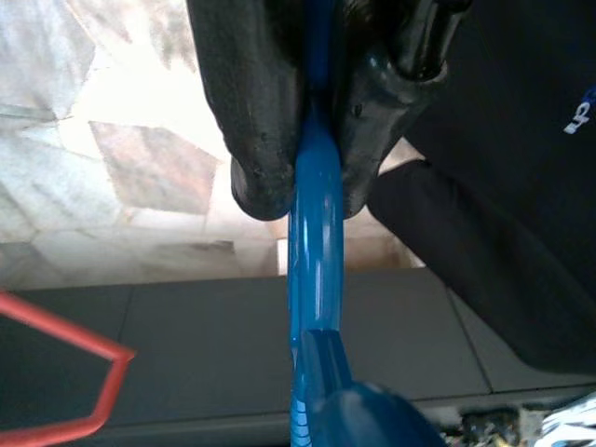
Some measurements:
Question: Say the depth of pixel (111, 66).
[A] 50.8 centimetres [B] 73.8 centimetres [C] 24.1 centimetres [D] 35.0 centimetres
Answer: B

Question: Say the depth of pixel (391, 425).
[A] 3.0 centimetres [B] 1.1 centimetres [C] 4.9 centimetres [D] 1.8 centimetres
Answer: C

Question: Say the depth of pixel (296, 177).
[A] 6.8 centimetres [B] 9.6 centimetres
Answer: A

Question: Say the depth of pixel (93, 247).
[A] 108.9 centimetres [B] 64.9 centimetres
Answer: A

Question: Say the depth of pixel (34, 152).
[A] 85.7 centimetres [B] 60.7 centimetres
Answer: A

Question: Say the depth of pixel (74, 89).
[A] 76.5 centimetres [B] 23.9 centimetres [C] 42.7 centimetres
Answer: A

